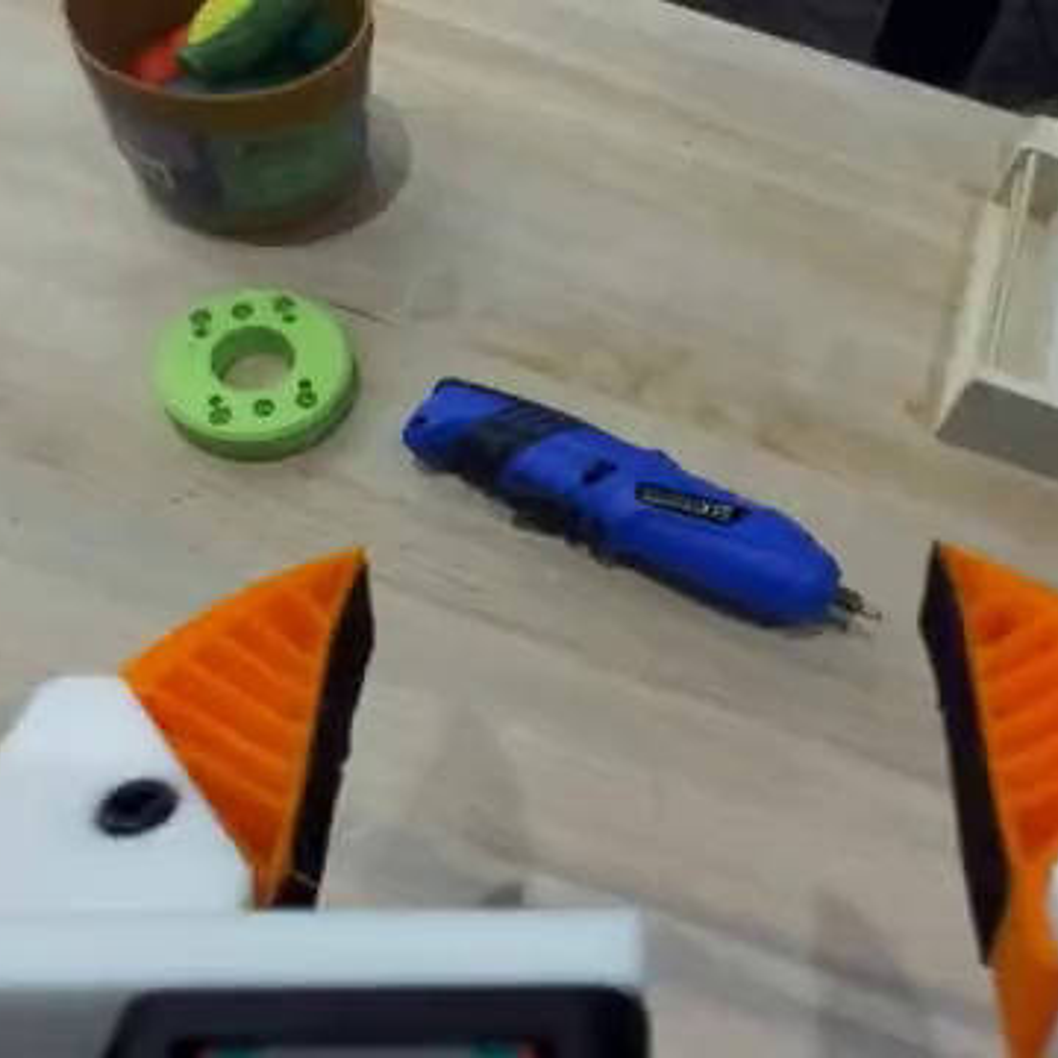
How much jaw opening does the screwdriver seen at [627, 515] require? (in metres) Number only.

0.052

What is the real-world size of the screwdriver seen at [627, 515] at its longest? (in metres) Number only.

0.222

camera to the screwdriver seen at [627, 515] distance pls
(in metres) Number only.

0.464

